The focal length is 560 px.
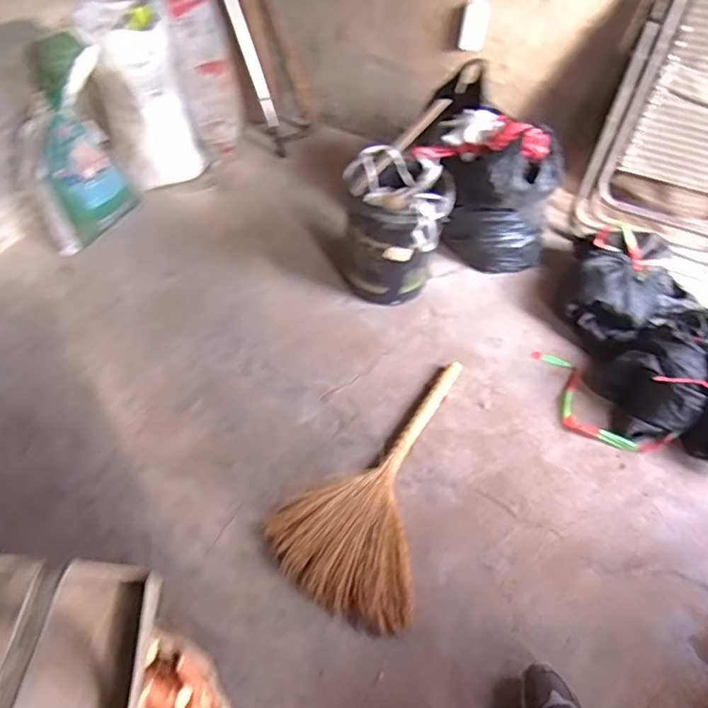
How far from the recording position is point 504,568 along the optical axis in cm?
127.0

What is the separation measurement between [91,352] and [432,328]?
1039 mm

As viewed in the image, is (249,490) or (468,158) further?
(468,158)

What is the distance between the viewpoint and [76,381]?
1592 mm

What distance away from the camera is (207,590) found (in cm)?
120.8

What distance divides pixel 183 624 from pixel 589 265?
148.8 centimetres

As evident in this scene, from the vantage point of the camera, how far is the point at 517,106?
2.096m

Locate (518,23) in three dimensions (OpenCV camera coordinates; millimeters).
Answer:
(555, -1117, 1883)

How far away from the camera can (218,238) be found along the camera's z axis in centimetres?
209.3

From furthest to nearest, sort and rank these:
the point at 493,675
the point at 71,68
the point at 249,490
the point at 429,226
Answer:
the point at 71,68
the point at 429,226
the point at 249,490
the point at 493,675

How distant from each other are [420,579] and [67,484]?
858 mm

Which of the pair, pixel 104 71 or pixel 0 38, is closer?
pixel 0 38

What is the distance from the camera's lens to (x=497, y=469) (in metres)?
1.444

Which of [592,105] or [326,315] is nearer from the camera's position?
[326,315]

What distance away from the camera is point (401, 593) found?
118.9 centimetres

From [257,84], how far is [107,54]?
639 mm

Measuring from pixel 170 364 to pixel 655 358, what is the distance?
1362mm

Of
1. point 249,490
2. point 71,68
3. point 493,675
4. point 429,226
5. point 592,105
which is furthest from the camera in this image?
point 592,105

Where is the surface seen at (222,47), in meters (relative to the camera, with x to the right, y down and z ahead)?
(-0.498, -1.161, 2.116)

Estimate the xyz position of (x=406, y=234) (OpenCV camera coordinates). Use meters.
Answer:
(0.147, -0.338, 1.579)

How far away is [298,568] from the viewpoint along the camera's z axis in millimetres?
1233

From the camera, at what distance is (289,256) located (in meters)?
2.019

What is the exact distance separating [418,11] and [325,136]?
63.9 centimetres
